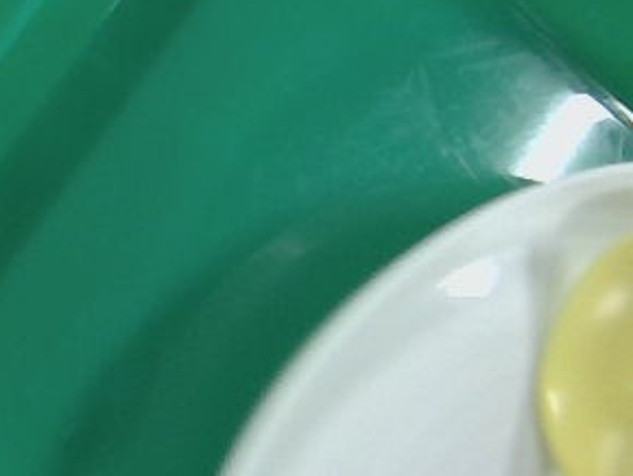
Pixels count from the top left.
For this image, determine the depth of the spot at (190, 298). Use inches. Number only.
Answer:
7.7
Tell me the distance from the viewpoint to the spot at (101, 350). Use inches. Number only.
Answer:
7.4
Depth ordering question: the spot at (627, 44) in front of the spot at (164, 12) relative to the camera? (yes/no)
Answer:
No.
